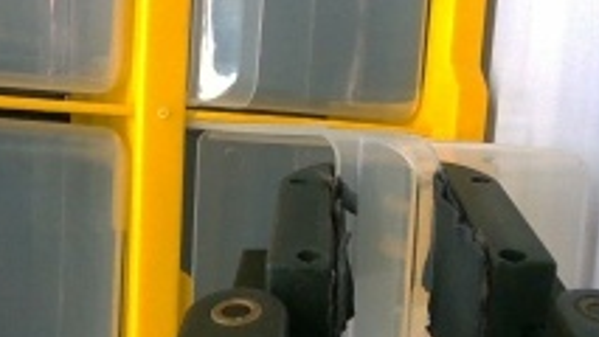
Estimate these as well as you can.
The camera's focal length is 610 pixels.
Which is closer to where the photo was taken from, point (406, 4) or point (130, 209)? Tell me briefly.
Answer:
Going with point (130, 209).
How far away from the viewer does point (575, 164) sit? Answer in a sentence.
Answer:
I'd estimate 6.8 in.
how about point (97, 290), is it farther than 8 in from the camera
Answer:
No.
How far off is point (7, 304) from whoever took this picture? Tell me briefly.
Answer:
5.3 in or so.
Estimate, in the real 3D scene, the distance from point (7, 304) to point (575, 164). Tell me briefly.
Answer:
About 6.0 in apart.
